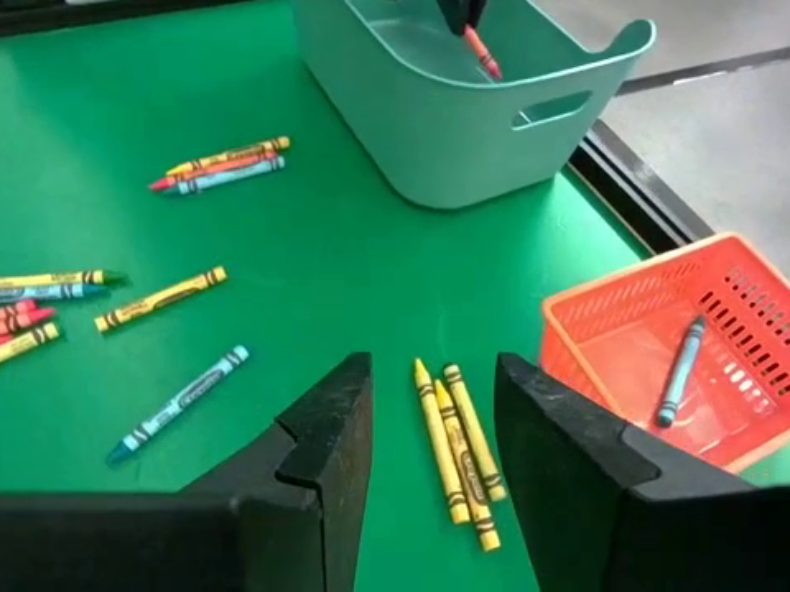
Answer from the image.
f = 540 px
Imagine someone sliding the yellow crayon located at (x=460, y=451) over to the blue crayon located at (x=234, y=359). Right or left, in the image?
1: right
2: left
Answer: 2
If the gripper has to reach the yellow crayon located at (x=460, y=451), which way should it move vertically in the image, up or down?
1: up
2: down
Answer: 2
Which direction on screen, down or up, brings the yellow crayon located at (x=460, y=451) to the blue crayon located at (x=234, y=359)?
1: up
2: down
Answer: 1
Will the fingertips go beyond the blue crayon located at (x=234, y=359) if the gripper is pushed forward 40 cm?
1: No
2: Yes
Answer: 2
